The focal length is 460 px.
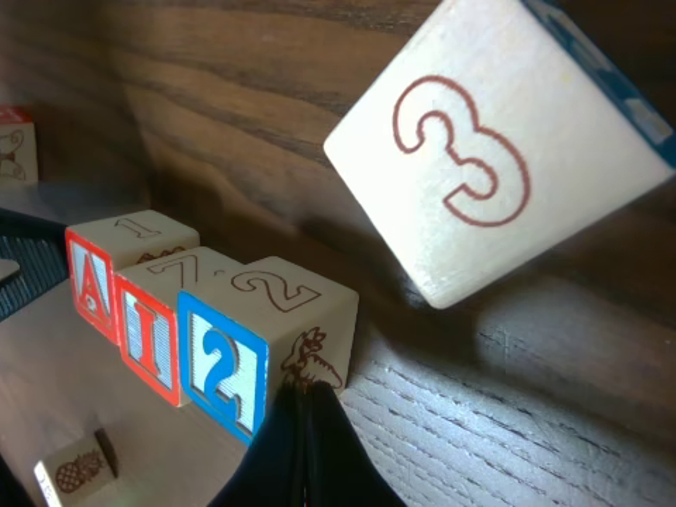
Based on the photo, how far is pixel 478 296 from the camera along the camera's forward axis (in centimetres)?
8.7

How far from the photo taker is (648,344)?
0.073 meters

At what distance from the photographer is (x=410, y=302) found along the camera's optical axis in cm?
9.6

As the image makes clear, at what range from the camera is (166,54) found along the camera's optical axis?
0.409 feet

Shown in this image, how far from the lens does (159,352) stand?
109mm

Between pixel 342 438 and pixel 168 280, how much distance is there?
0.208ft

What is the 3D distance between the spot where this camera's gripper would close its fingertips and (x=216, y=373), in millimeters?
20

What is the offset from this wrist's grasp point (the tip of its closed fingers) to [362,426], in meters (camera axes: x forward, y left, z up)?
(0.020, -0.014, -0.008)

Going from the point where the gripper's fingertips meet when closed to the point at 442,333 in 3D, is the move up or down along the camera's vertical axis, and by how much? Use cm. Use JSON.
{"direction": "up", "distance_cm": 1.9}

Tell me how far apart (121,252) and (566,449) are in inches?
4.31

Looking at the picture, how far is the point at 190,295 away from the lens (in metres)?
0.096

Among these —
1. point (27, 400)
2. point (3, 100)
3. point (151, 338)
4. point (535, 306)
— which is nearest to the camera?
point (535, 306)

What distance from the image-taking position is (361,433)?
115mm

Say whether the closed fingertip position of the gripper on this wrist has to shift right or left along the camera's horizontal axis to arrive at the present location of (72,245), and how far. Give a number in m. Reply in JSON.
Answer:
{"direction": "left", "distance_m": 0.070}

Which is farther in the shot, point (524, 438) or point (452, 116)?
point (524, 438)

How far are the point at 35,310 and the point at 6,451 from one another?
310mm

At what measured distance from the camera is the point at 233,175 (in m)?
0.120

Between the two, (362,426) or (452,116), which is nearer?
(452,116)

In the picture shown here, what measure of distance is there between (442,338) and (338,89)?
0.180 feet

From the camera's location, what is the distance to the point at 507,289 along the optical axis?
83mm

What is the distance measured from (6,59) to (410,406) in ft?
0.752

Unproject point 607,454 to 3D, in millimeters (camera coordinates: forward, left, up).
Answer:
(80, -45, -34)

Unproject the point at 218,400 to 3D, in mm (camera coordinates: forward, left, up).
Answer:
(97, 26, -32)

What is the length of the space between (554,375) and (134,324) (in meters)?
0.095

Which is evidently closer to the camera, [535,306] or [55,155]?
[535,306]

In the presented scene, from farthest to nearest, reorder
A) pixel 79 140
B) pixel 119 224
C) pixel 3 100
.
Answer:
pixel 3 100 > pixel 79 140 > pixel 119 224

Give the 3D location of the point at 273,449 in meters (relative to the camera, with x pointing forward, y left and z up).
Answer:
(0.068, 0.010, -0.030)
